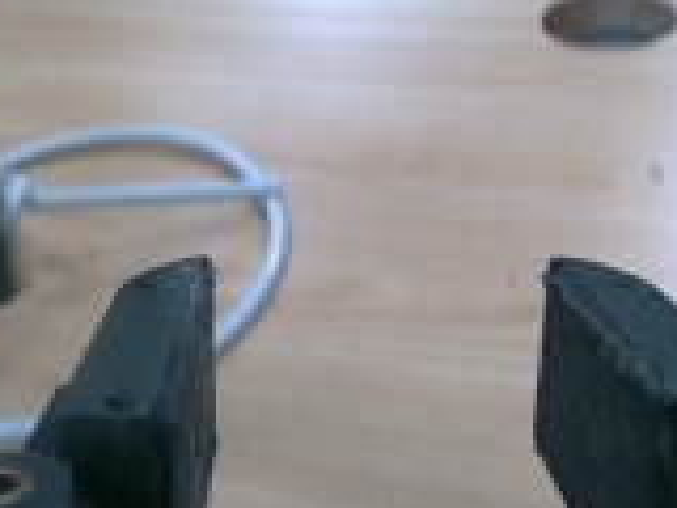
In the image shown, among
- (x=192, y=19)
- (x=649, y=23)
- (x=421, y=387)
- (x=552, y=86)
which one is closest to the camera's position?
(x=421, y=387)

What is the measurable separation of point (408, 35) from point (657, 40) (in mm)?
91

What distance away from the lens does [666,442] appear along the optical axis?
0.074 metres

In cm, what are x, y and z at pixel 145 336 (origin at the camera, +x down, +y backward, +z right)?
(0.8, -8.5, -1.8)

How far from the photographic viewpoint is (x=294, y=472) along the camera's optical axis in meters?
0.207

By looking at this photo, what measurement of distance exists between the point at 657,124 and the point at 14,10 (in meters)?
0.295

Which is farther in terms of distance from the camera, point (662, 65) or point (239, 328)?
point (662, 65)

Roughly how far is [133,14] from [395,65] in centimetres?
13.5

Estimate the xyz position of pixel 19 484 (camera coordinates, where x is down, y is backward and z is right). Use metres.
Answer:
(0.017, -0.067, -0.024)

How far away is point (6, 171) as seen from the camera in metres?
0.315

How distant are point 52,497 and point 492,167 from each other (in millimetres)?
236

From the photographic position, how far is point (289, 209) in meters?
0.283

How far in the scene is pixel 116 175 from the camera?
309 mm

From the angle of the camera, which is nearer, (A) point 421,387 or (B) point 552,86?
(A) point 421,387

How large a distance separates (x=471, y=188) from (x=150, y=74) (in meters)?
0.151

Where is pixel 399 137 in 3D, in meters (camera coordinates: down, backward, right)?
(-0.038, -0.306, 0.020)

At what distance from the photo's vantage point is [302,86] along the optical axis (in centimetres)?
34.0

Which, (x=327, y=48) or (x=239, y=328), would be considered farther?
(x=327, y=48)

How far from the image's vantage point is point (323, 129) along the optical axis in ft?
1.033

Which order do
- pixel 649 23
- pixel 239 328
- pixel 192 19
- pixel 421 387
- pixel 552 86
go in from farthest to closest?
pixel 192 19, pixel 649 23, pixel 552 86, pixel 239 328, pixel 421 387

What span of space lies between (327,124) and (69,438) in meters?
0.253

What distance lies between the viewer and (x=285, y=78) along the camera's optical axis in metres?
0.346

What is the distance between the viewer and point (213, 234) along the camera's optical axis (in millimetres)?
278
